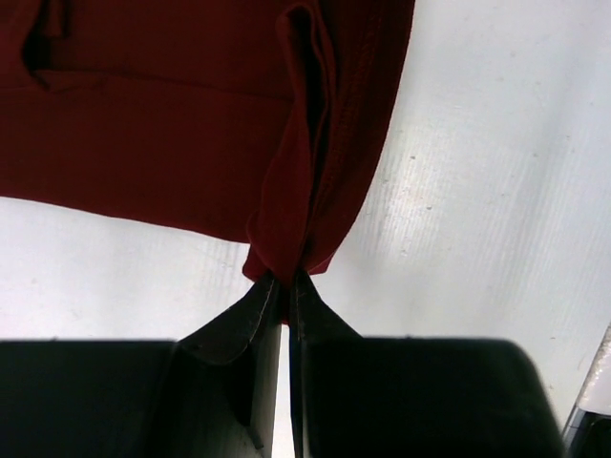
In this image, the depth of the spot at pixel [236, 268] is roughly 0.285 meters.
In this image, the depth of the spot at pixel [159, 187] is roughly 0.262 meters.
In this image, the depth of the spot at pixel [547, 110] is roughly 0.257 meters.
